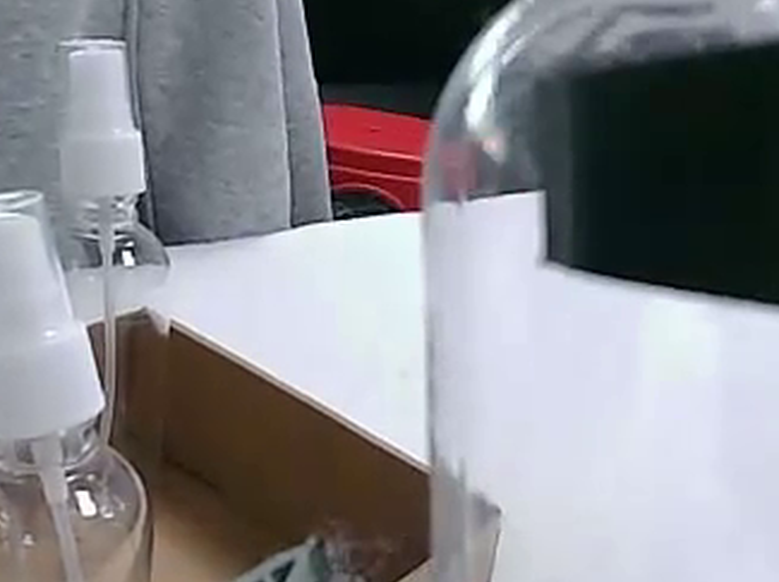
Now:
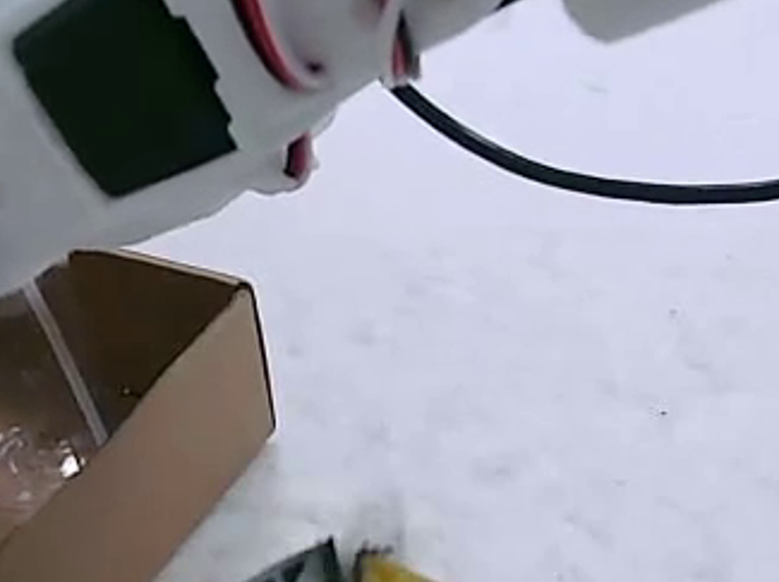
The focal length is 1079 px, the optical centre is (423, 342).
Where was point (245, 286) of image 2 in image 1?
[498, 512]
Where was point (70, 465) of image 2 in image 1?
out of view
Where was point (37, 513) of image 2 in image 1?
out of view
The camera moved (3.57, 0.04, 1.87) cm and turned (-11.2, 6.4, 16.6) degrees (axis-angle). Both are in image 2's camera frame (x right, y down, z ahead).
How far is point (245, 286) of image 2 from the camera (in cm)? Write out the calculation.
Match in image 1: (498, 512)
Lens distortion: small
Corrected for the turn = (498, 512) rotated by (11.2, -6.4, -16.6) degrees = (393, 291)
Disparity in x = 393 - 245 = 148 px
Pixels from centre = 393 - 423 = -30 px
Depth = (focal length * move right - pixels from centre * move ahead) / disparity = (1079 * 3.57 - (-30) * 1.87) / 148 = (3852.03 - (-56.1)) / 148 = 3908.13 / 148 = 26.4 cm
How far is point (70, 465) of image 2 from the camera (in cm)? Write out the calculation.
Match in image 1: out of view, so can't triangulate
Depth by eye: about 29.7 cm
